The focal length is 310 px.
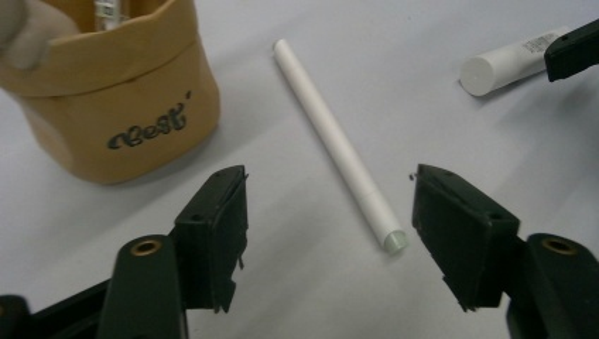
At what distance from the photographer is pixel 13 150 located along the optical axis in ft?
0.52

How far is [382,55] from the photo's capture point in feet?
0.70

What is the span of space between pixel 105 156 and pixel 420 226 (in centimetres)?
12.5

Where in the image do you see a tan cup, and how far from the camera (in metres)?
(116, 99), 0.110 metres

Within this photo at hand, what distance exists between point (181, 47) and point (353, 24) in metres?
0.15

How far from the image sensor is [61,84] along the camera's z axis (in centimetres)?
9.7

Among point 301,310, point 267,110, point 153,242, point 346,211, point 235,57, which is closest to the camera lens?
point 153,242

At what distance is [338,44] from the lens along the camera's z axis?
21.6 cm

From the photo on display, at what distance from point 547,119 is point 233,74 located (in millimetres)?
202

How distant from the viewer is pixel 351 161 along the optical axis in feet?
0.51

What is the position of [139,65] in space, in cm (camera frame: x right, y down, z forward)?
(-5.6, -3.6, 10.6)

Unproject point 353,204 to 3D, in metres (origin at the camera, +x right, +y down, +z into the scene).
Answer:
(0.027, 0.017, 0.156)

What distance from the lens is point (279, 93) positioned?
0.19m

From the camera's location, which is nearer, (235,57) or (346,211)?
(346,211)

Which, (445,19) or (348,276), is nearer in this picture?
(348,276)

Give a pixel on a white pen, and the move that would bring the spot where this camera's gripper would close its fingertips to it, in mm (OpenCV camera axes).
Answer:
[339,144], offset (11, -20, 47)

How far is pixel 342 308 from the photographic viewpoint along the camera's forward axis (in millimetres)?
131

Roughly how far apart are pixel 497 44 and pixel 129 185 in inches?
10.49

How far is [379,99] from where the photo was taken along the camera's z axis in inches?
7.58
